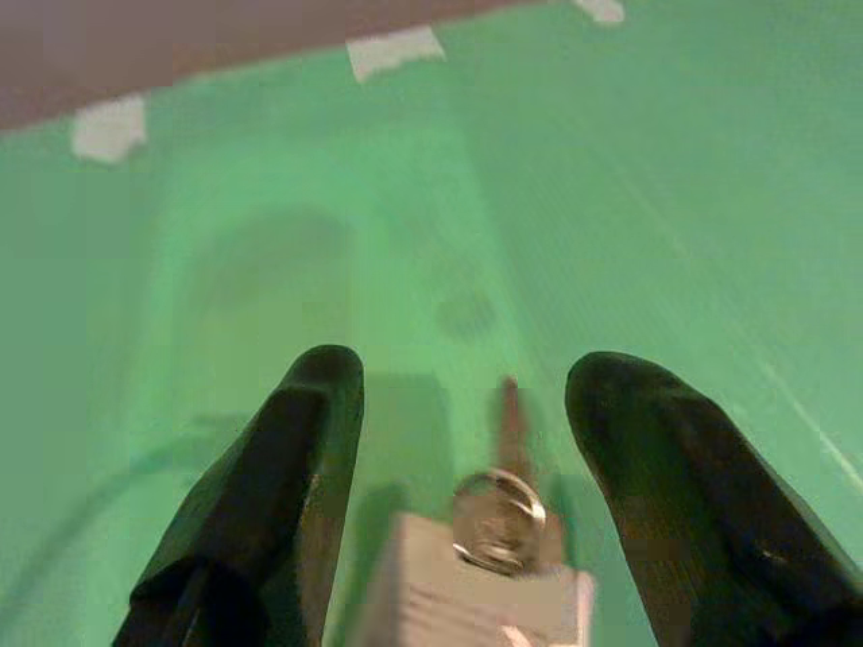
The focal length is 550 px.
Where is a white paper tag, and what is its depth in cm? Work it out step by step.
Pixel: (429, 599)
Edges: (374, 580), (592, 580)
Size in the image = 592 - 374 = 218 px
True size ~ 5.1 cm
Distance = focal length * true size / size in the image = 550 * 5.1 / 218 = 12.9 cm
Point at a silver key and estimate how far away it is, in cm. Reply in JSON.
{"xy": [499, 512], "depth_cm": 13.8}
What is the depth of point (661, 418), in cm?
7.4
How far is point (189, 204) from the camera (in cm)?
21.9
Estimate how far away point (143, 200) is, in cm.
22.4
